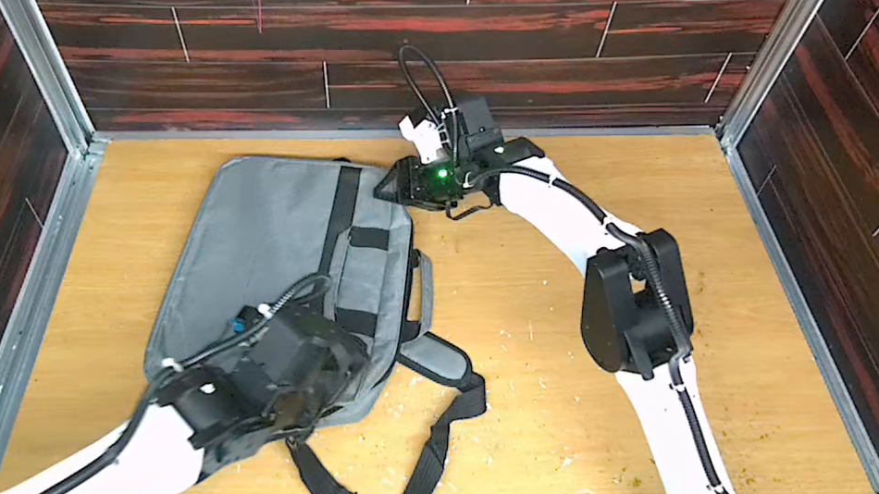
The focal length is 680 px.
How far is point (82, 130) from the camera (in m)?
1.23
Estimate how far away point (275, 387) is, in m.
0.60
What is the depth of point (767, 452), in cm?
86.8
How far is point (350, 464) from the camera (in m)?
0.86
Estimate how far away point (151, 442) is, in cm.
51.9
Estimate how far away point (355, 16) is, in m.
1.04
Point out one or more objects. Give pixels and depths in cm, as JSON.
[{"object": "grey zippered laptop bag", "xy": [232, 228], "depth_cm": 103.2}]
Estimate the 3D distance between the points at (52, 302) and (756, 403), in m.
1.01
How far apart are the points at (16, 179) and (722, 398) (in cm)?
107.3
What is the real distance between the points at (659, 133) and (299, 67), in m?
0.67
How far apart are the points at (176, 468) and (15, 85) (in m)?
0.78
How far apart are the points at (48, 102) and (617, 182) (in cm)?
98.0
